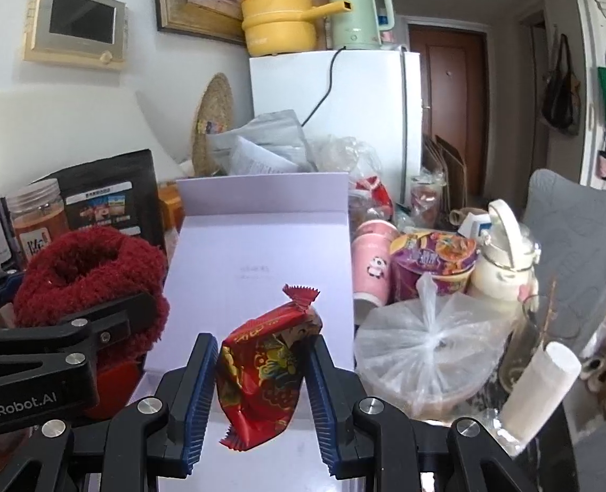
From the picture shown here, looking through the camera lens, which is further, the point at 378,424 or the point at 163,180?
the point at 163,180

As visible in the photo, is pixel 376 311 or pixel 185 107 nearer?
pixel 376 311

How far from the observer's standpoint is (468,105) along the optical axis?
3.12m

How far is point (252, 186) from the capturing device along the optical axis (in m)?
0.41

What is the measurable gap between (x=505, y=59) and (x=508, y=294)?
10.925ft

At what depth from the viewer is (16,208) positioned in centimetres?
21.3

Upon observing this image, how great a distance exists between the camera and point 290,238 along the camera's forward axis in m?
0.40

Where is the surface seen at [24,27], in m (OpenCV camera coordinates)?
(-0.408, -0.349, 0.279)

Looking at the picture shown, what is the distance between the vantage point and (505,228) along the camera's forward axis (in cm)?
35.6

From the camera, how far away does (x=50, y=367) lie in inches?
2.93

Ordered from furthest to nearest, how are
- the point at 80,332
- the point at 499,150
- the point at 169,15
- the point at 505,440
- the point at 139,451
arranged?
1. the point at 499,150
2. the point at 169,15
3. the point at 505,440
4. the point at 80,332
5. the point at 139,451

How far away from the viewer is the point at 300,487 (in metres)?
0.25

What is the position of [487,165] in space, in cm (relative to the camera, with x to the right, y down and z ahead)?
(213.2, -91.3, 326.2)

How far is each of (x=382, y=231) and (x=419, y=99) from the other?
1.744 ft

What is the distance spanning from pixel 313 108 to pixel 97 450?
0.95 m

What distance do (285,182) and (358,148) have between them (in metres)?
0.33

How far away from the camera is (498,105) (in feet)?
9.18
